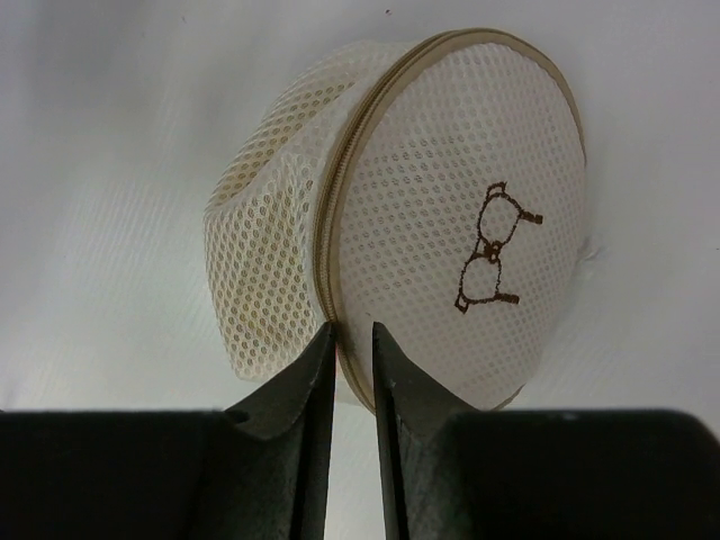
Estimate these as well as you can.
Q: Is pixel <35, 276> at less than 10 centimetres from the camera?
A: No.
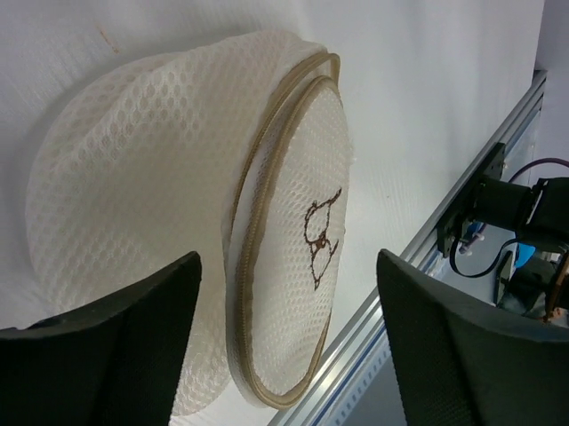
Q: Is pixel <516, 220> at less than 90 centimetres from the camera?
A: Yes.
